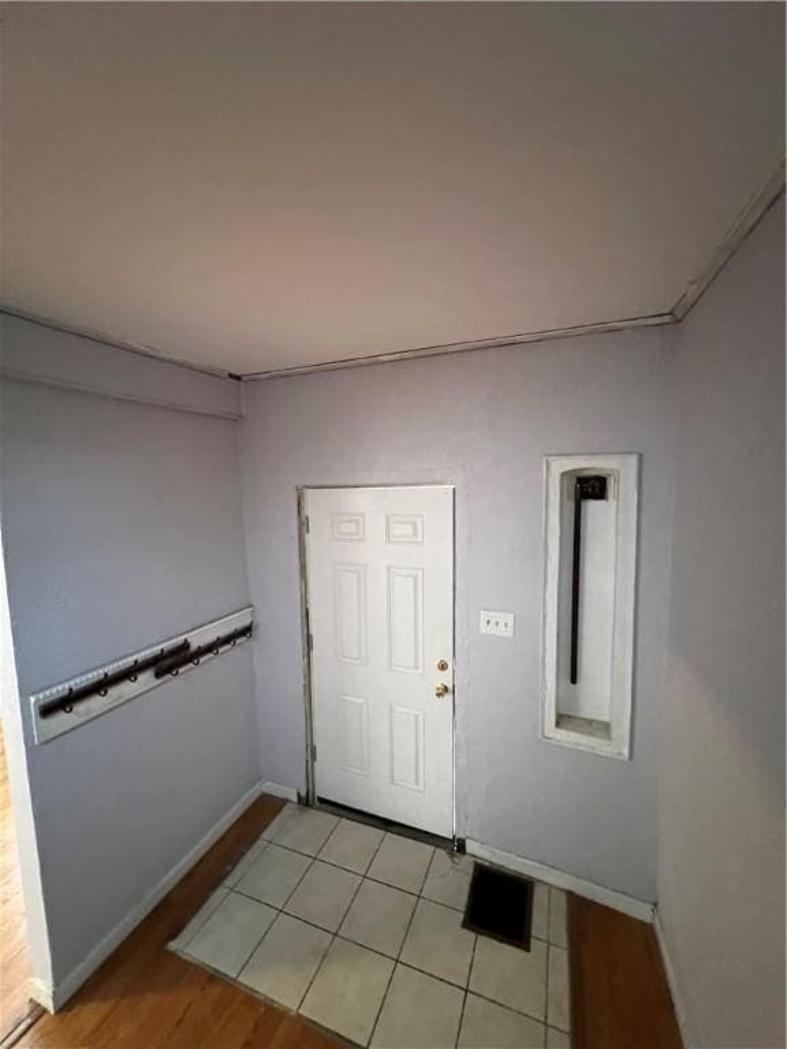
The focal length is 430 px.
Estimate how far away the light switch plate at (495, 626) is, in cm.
199.1
